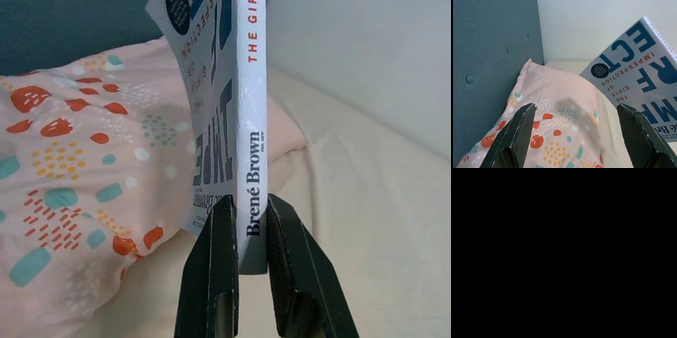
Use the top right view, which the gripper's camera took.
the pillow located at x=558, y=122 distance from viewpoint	39.0 centimeters.
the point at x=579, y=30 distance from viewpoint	87.9 centimeters.
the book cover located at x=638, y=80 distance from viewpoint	24.5 centimeters.
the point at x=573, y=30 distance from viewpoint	88.2 centimeters.
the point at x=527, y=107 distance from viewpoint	10.2 centimeters.
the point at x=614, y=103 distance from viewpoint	30.4 centimeters.
